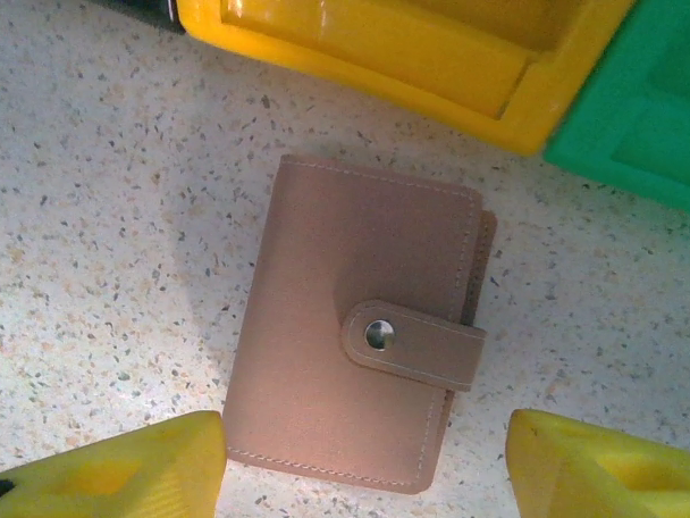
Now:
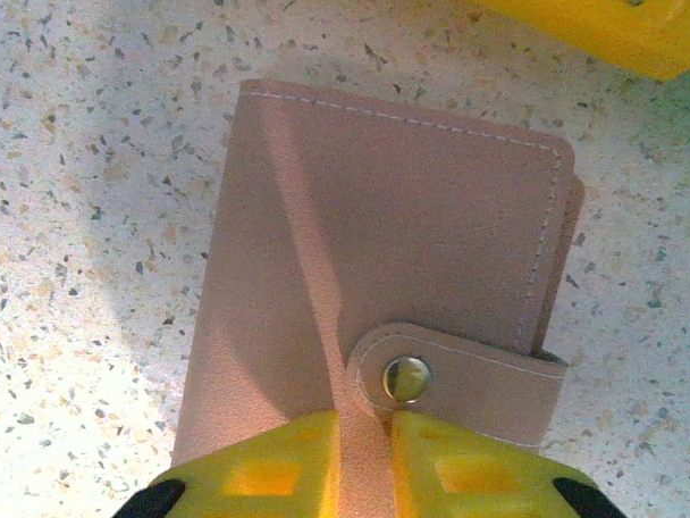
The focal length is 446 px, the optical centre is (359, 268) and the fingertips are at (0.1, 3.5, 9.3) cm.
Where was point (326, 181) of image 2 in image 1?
[332, 214]
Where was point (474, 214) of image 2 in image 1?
[423, 234]
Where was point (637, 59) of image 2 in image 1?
[509, 146]
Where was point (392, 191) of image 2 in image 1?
[372, 220]
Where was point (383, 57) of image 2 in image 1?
[369, 139]
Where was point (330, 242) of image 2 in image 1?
[334, 250]
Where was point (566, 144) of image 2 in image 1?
[477, 193]
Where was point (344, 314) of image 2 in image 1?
[341, 295]
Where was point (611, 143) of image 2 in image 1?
[515, 192]
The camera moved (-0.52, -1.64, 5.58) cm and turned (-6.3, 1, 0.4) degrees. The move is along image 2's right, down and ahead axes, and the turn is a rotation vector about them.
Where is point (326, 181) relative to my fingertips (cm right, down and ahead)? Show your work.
Same point in image 1: (332, 214)
Lens distortion: small, but the parallax is too slight for a reliable depth
Estimated depth: about 8.8 cm
Right of the camera = (x - centre x) * depth / focal length = (326 - 359) * 8.8 / 446 = -0.7 cm
Down from the camera = (y - centre y) * depth / focal length = (181 - 268) * 8.8 / 446 = -1.7 cm
Offset = (right, down, depth) - fingertips = (-0.7, -1.7, 8.8) - (0.1, 3.5, 9.3) = (-0.8, -5.2, -0.5) cm
Between the fingers? no
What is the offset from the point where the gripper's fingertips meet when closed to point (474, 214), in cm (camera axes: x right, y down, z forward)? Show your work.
Same point in image 1: (423, 234)
Lens distortion: small
Without the rotation = (423, 234) rotated by (6.3, -1, -0.4) degrees = (416, 184)
Disparity in x = 416 - 474 = -58 px
Pixels from centre = 416 - 359 = 57 px
Depth = (focal length * move right - pixels from centre * move ahead) / disparity = (446 * (-0.52) - 57 * 5.58) / (-58) = (-231.92 - 318.06) / (-58) = -549.98 / (-58) = 9.5 cm
Right of the camera = (x - centre x) * depth / focal length = (474 - 359) * 9.5 / 446 = 2.4 cm
Down from the camera = (y - centre y) * depth / focal length = (214 - 268) * 9.5 / 446 = -1.2 cm
Offset = (right, down, depth) - fingertips = (2.4, -1.2, 9.5) - (0.1, 3.5, 9.3) = (2.3, -4.7, 0.2) cm
Between the fingers? no
